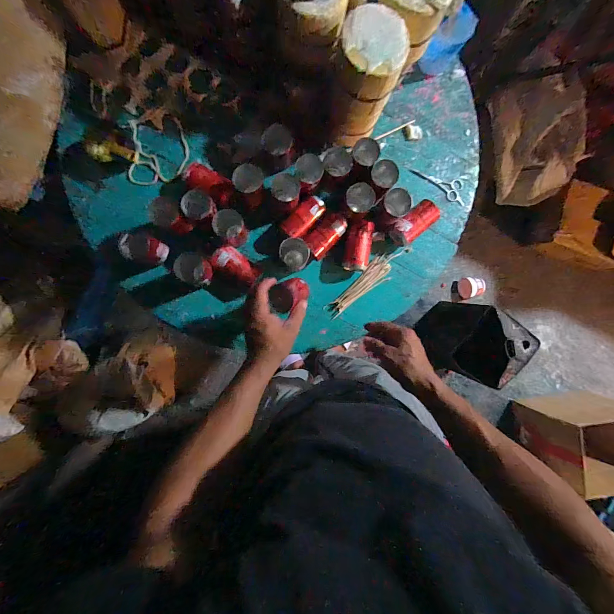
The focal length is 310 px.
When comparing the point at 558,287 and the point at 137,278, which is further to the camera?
the point at 558,287

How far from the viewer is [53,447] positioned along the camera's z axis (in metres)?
1.023

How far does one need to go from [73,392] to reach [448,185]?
1.323 metres

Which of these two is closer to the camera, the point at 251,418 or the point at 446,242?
the point at 251,418

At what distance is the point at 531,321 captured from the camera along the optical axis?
1.522 m

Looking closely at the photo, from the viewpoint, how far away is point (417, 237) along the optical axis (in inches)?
26.15

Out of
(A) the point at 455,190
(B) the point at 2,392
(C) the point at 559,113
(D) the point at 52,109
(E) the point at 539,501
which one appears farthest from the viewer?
(C) the point at 559,113

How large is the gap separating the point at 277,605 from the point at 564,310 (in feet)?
5.690

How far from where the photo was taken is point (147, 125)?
630 millimetres

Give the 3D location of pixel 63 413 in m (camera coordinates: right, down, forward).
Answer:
(-0.830, 0.365, 1.061)

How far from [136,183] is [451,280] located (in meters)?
1.290

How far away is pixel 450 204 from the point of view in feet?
2.237

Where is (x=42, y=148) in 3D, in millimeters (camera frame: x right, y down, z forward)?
(-486, -290, 570)

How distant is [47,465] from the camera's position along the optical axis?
1.009 meters

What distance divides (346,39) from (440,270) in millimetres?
456

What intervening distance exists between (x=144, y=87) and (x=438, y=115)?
61.9 centimetres

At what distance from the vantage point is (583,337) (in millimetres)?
1489

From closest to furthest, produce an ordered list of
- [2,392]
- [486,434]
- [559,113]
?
[486,434] < [2,392] < [559,113]

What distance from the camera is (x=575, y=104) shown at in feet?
3.469

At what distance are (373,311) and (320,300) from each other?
0.401 feet

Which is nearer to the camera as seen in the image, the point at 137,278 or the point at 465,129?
the point at 137,278

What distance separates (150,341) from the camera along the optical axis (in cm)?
129.6

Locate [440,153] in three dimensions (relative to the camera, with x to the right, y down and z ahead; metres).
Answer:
(0.295, -0.339, 0.685)
